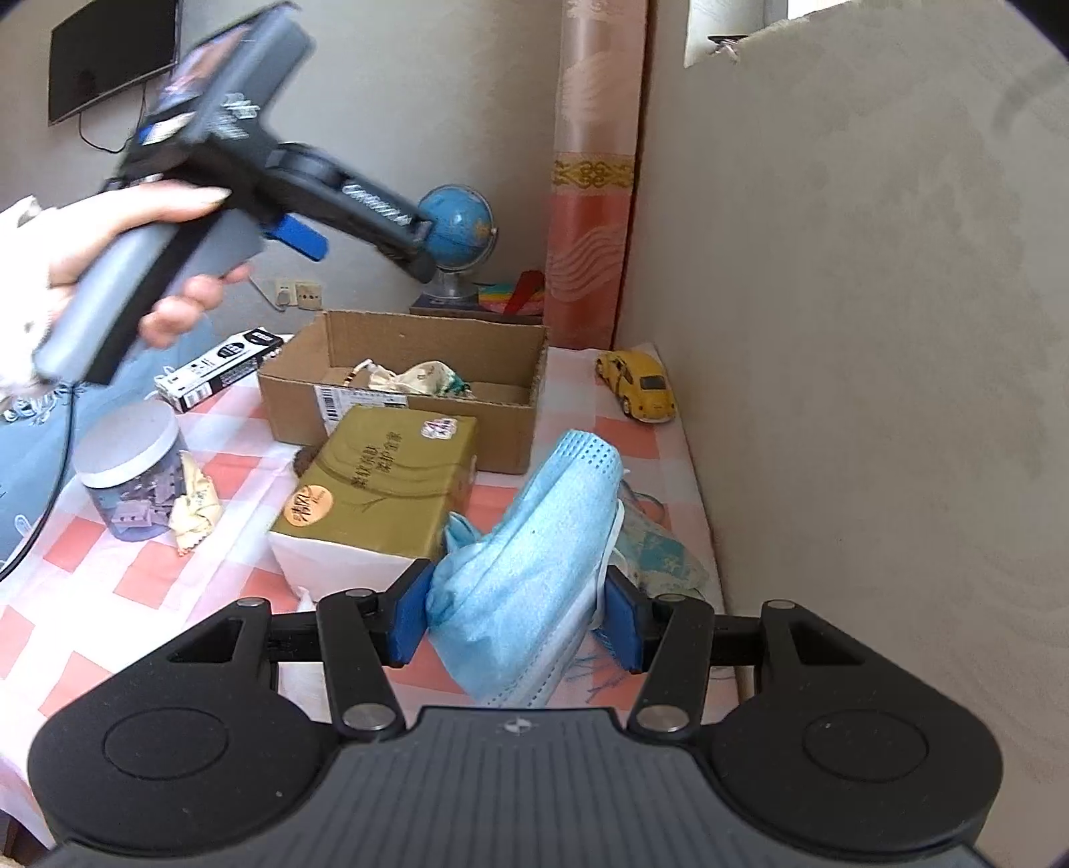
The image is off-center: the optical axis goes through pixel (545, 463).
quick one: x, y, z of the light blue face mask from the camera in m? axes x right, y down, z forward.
[-0.001, 0.035, 0.120]
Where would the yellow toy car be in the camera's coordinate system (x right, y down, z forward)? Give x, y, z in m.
[0.107, -0.079, 0.458]
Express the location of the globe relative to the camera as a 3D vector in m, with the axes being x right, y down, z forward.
[-0.135, -0.512, 1.078]
